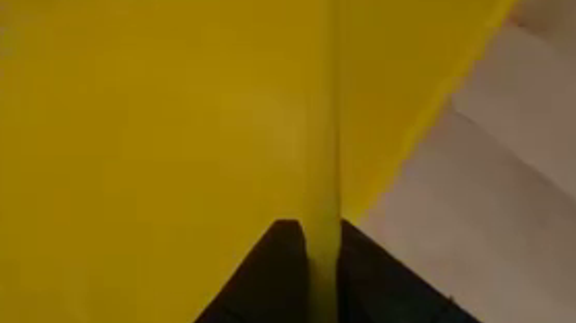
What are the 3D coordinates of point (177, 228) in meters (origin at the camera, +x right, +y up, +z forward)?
(-0.029, -0.018, 0.177)

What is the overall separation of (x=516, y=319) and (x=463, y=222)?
0.193 feet

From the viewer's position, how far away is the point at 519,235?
1.097 ft

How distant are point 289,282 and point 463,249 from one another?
0.923ft

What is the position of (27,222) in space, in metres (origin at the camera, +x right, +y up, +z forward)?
(-0.075, -0.018, 0.190)

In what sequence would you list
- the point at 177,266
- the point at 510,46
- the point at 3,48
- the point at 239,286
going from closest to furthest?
1. the point at 239,286
2. the point at 177,266
3. the point at 3,48
4. the point at 510,46

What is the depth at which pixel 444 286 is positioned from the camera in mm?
358

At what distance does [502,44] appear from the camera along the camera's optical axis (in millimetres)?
307

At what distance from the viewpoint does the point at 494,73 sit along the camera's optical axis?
312 millimetres

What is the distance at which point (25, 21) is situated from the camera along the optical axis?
21.6cm

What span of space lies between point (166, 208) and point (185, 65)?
0.141 feet

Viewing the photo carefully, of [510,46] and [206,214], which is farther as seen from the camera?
[510,46]

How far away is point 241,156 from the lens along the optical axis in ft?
0.587

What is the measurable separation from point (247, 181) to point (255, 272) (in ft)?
0.303

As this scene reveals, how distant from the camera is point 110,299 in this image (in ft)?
0.576

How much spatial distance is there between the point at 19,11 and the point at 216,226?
105 mm

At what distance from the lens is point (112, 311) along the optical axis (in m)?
0.174

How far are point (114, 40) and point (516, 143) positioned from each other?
0.657ft

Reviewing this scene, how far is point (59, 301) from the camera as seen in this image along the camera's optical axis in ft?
0.588

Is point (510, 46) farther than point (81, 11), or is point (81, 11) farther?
point (510, 46)

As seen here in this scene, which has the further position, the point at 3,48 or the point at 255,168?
the point at 3,48

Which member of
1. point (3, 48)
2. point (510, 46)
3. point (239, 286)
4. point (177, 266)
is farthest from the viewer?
point (510, 46)

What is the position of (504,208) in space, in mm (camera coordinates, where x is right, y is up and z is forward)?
(105, -23, 332)
